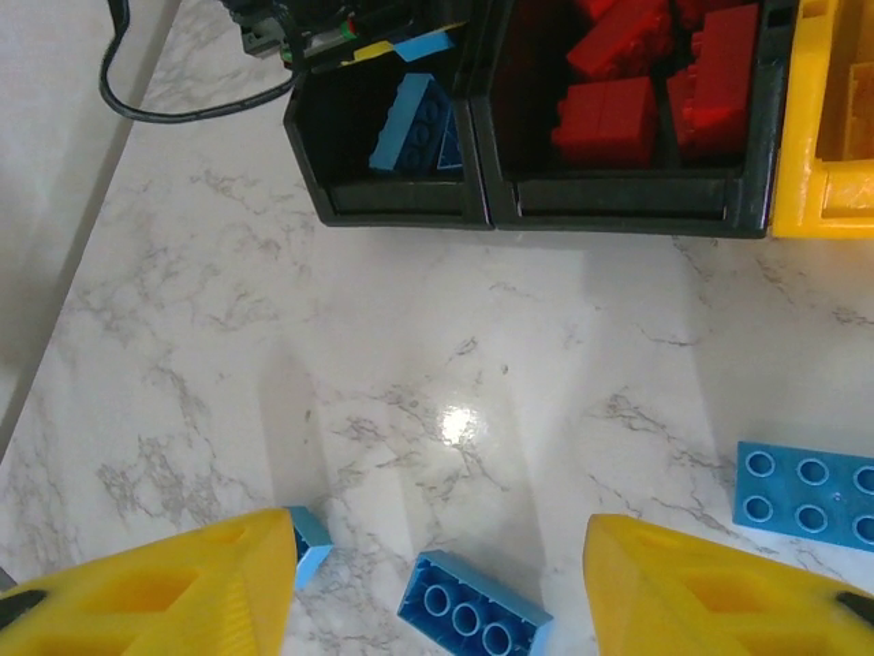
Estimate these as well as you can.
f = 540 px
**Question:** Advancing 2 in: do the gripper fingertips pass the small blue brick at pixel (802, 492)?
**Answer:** no

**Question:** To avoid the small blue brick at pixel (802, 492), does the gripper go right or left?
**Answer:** left

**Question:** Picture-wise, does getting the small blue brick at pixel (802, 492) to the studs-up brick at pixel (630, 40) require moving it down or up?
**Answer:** up

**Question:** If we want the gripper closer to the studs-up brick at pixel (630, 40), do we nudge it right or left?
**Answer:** right

